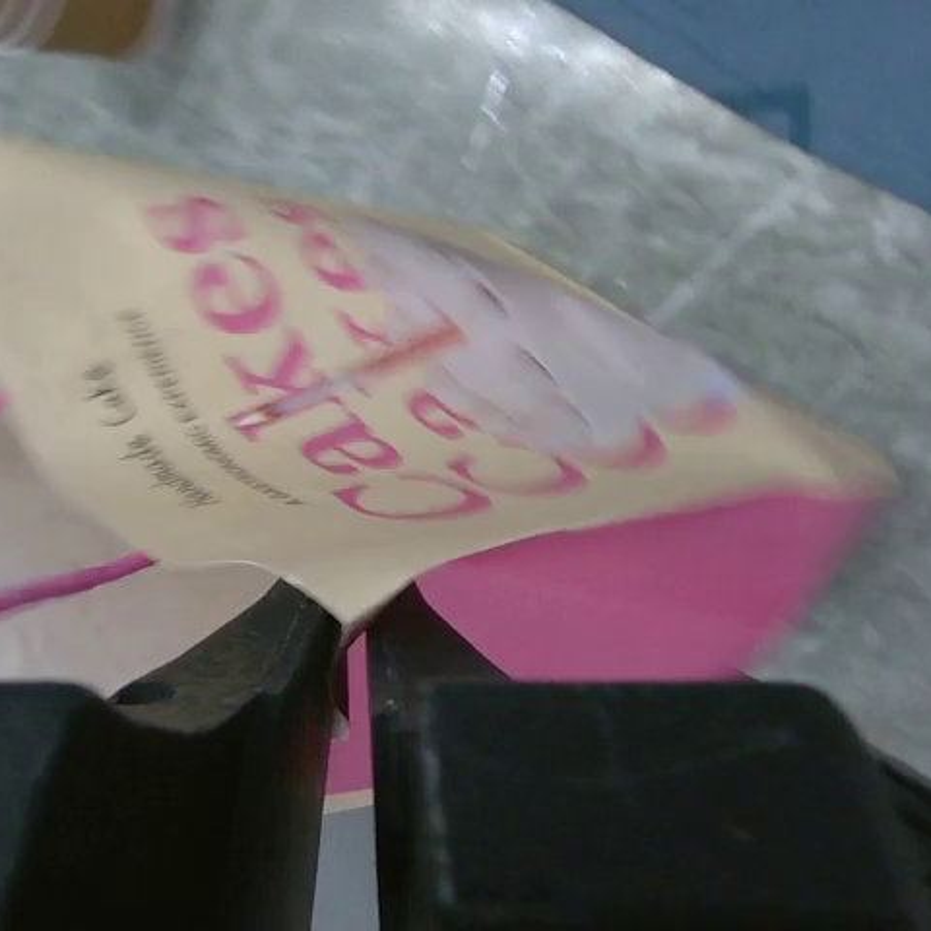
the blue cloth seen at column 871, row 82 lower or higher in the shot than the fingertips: Higher.
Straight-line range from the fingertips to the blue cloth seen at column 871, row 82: 29.3 cm.
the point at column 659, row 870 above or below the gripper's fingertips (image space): Below.
